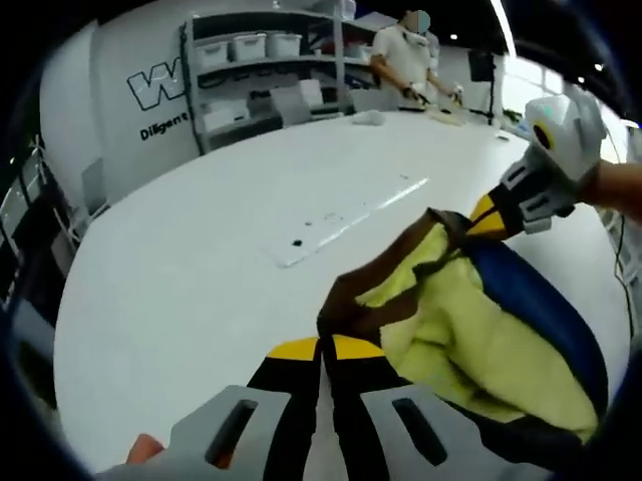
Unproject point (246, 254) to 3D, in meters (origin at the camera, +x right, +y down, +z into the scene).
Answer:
(-0.086, 0.015, 0.221)

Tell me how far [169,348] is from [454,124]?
4.211 ft

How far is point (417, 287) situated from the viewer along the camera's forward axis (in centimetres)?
15.1

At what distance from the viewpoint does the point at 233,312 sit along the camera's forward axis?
0.17 metres

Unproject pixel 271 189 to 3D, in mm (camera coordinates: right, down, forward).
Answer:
(-88, -81, 330)

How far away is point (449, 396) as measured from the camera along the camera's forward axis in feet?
0.30

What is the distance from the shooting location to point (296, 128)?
71.3 cm

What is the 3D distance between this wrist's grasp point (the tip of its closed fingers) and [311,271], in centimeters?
7.7

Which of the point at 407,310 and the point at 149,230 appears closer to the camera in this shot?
the point at 407,310

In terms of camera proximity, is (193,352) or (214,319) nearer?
(193,352)

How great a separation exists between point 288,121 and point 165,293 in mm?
1651

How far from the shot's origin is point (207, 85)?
58.96 inches

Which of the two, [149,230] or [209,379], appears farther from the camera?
[149,230]

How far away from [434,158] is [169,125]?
229.0cm

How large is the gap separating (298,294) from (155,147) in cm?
231.0

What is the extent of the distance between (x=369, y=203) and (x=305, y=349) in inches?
8.79

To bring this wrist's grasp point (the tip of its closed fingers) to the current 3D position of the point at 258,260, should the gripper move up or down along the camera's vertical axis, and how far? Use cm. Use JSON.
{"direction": "up", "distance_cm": 3.0}

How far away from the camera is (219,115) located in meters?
1.36

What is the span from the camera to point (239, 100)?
158.6 cm

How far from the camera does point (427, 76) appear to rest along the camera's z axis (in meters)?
1.04

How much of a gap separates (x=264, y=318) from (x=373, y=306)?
0.09 m

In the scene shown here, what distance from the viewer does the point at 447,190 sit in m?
0.30

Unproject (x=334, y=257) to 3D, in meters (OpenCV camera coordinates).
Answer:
(0.009, 0.017, 0.210)

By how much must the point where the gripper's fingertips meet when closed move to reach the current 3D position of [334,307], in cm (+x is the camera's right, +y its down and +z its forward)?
(0.8, -1.0, 0.1)

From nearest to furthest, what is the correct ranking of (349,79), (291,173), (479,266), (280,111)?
(479,266) < (291,173) < (280,111) < (349,79)

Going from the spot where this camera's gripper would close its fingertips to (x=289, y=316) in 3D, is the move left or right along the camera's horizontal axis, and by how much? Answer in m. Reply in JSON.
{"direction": "left", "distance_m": 0.027}

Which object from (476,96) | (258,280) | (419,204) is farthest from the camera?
(476,96)
